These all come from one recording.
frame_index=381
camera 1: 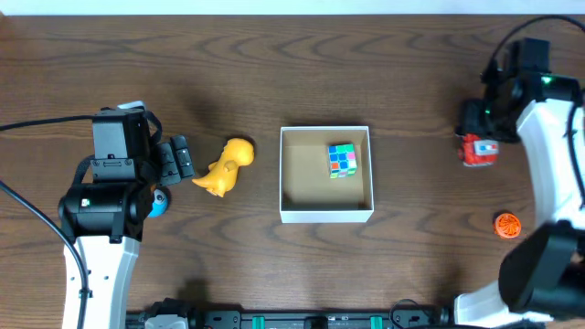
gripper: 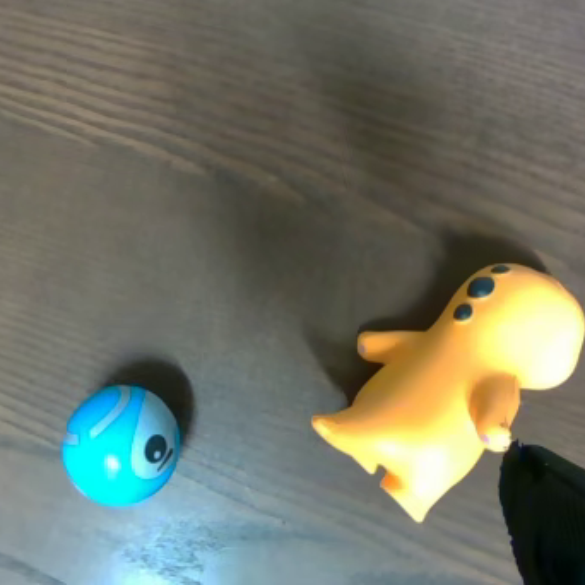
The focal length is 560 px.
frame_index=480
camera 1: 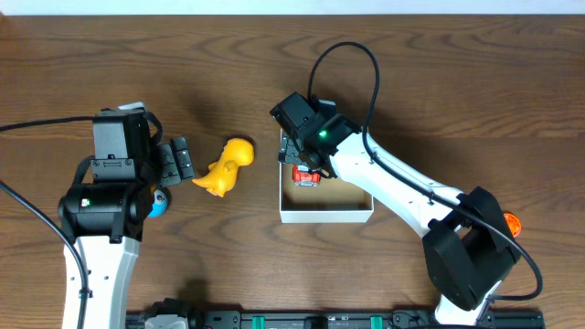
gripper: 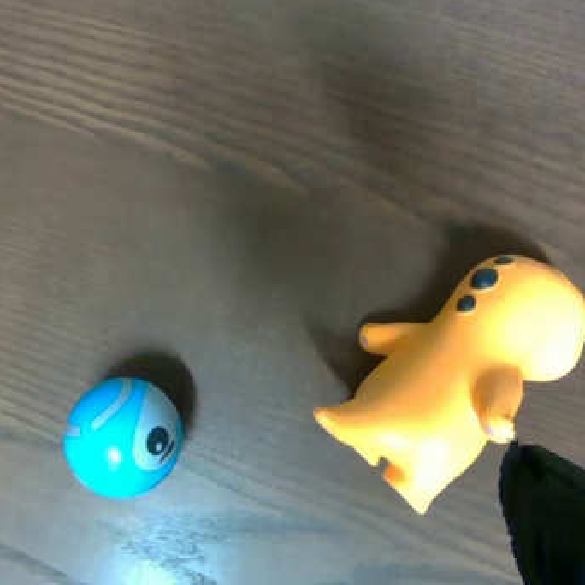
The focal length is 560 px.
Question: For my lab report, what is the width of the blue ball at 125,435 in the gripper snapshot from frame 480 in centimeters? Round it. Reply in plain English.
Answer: Around 6 cm across.

